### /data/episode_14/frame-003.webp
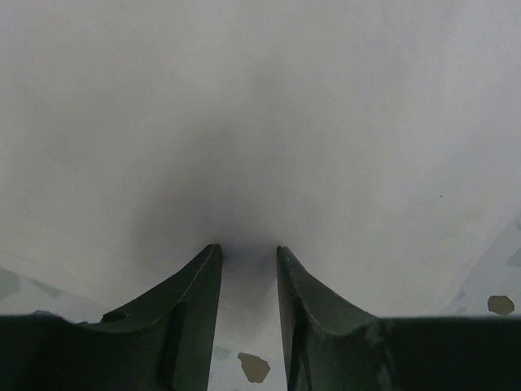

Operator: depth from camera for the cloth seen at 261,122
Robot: 5.2 in
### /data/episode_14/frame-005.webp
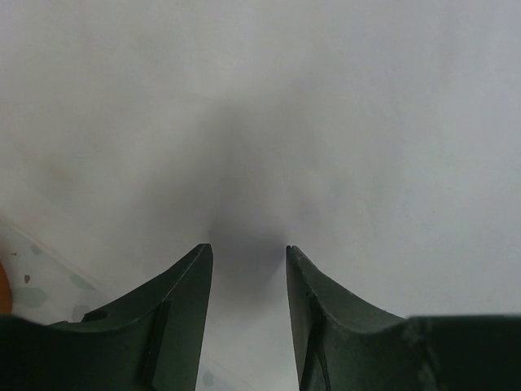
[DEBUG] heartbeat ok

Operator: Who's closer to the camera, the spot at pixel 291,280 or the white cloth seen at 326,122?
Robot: the spot at pixel 291,280
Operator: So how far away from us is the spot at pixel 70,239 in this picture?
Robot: 6.2 in
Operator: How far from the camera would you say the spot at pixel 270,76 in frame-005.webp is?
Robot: 5.4 in
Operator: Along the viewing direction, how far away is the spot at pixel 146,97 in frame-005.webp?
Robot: 5.4 in
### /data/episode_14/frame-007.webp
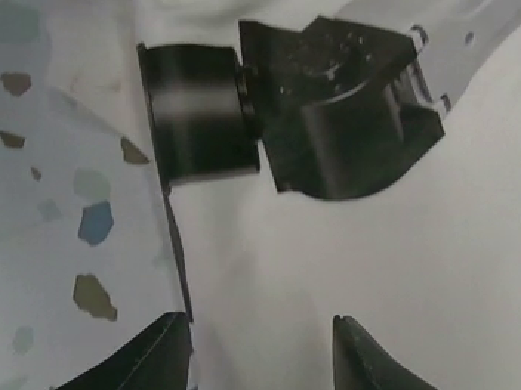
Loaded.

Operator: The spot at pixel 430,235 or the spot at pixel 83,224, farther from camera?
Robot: the spot at pixel 83,224
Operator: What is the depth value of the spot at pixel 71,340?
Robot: 7.7 in
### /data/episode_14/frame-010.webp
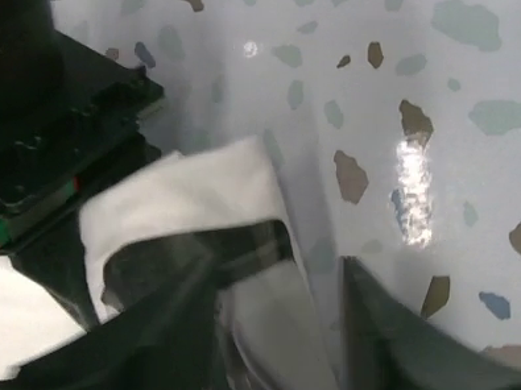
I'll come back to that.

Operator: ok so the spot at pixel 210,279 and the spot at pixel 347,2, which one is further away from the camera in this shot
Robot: the spot at pixel 347,2
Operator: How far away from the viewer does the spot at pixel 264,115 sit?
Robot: 8.3 in
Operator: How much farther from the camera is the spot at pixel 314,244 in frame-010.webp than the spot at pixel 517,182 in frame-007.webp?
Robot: 1.1 in
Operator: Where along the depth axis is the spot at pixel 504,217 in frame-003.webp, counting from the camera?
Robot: 6.4 in
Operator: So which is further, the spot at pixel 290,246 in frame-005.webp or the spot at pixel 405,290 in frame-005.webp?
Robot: the spot at pixel 405,290 in frame-005.webp
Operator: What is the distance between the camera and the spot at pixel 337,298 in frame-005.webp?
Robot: 3.3 in
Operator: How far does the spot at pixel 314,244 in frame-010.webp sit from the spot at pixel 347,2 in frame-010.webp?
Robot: 3.7 in
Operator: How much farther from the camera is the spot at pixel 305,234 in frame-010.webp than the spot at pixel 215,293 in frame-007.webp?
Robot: 1.0 in
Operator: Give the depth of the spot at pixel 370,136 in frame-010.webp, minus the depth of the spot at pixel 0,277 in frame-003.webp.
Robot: 1.8 in
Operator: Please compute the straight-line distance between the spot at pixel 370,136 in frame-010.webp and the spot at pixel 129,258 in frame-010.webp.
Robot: 3.7 in
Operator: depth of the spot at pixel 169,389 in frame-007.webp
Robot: 4.7 in
